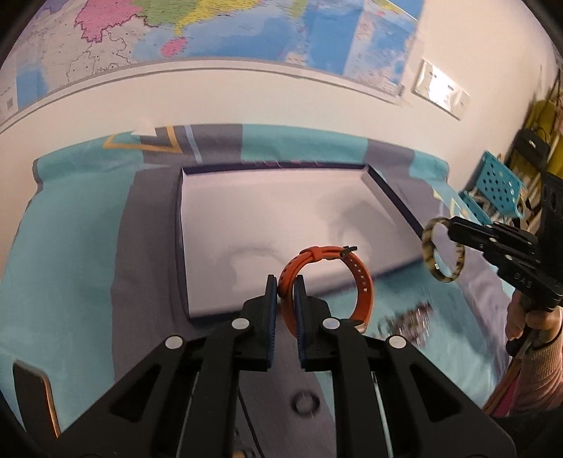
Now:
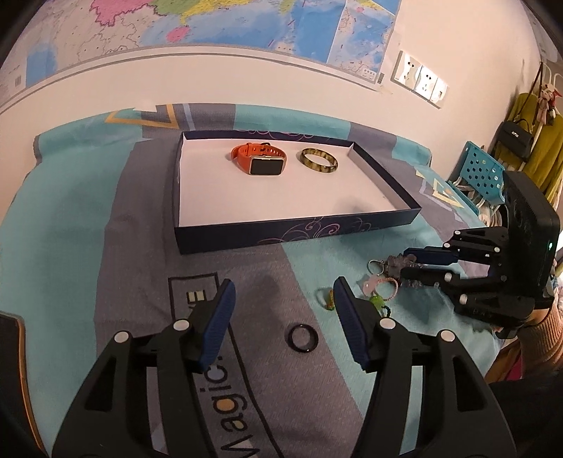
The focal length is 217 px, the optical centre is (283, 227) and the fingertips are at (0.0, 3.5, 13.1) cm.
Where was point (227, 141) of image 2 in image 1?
[232, 174]
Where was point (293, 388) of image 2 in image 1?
[298, 446]
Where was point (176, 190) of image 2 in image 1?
[179, 254]
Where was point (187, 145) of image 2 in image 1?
[189, 180]
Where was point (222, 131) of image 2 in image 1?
[225, 165]
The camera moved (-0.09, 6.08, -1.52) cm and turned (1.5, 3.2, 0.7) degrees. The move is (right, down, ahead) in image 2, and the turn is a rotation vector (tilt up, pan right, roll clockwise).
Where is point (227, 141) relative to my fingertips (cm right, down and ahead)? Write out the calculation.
In image 1: (232, 174)
Lens distortion: too large to triangulate
Estimated depth ≈ 28.7 cm
Right of the camera ≈ -8.0 cm
Down from the camera ≈ -12.3 cm
Offset = (right, down, depth) − fingertips = (-8.0, -12.3, 28.7) − (0.0, 3.5, 13.1) = (-8.0, -15.8, 15.6) cm
Would closing now pinch that exact spot? no
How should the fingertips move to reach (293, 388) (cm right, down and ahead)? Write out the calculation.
In image 1: (298, 446)
Lens distortion: too large to triangulate
Estimated depth ≈ 11.2 cm
Right of the camera ≈ 0.7 cm
Down from the camera ≈ 10.5 cm
Offset = (right, down, depth) − fingertips = (0.7, 10.5, 11.2) − (0.0, 3.5, 13.1) = (0.7, 7.0, -1.9) cm
Would closing now pinch that exact spot? no
